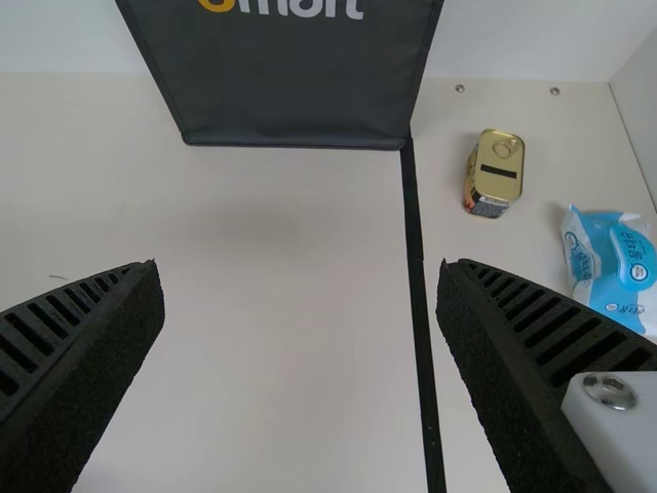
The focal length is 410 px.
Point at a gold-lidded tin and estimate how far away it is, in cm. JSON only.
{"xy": [496, 163], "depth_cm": 47.5}
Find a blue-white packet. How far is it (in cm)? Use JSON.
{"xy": [608, 247], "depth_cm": 42.2}
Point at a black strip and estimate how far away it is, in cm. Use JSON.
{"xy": [434, 464], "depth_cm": 38.5}
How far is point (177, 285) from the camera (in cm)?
45.5
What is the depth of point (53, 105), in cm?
56.0
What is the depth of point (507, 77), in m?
0.59
